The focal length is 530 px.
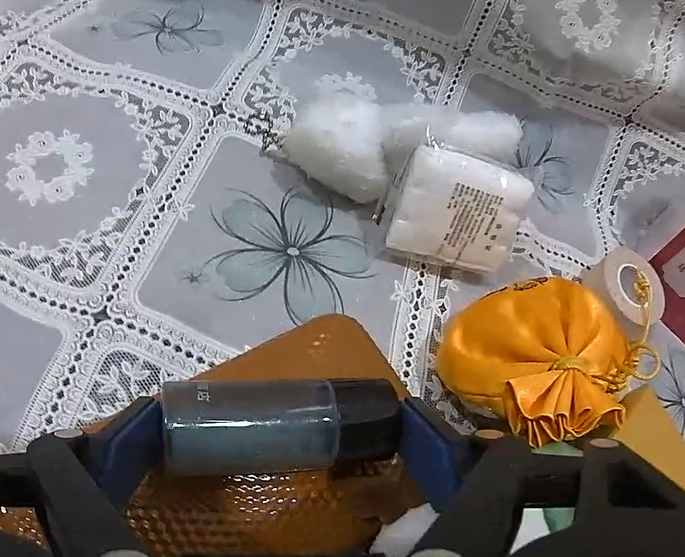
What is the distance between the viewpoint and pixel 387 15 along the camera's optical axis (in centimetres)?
30.0

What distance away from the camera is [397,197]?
0.23 m

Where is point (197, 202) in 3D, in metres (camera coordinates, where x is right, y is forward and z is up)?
(-0.066, 0.233, 0.035)

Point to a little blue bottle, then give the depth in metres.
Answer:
(257, 425), 0.133 metres

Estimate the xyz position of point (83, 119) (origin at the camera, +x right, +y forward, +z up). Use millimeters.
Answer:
(-128, 234, 81)

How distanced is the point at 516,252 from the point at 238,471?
20.3 cm

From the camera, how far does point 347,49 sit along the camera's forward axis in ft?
1.04

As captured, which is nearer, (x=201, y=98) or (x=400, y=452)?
(x=400, y=452)

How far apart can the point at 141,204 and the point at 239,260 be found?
5.1cm

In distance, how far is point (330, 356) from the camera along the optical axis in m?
0.19

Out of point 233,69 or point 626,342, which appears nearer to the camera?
point 626,342

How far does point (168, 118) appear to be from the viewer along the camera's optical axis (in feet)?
0.82

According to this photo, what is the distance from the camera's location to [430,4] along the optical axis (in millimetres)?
281

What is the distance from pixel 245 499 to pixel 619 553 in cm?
11.9

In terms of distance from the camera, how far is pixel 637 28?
26.1cm

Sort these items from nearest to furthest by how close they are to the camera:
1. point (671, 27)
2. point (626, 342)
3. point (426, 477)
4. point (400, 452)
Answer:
point (426, 477), point (400, 452), point (626, 342), point (671, 27)

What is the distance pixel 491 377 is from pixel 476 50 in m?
0.21

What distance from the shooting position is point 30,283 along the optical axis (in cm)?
18.5
